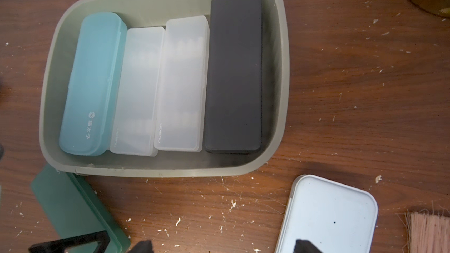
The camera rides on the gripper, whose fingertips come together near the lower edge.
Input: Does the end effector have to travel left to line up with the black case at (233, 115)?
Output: no
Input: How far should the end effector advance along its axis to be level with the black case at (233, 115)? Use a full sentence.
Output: Along where the gripper points, the separation between its tips and the black case at (233, 115) is 15.8 cm.
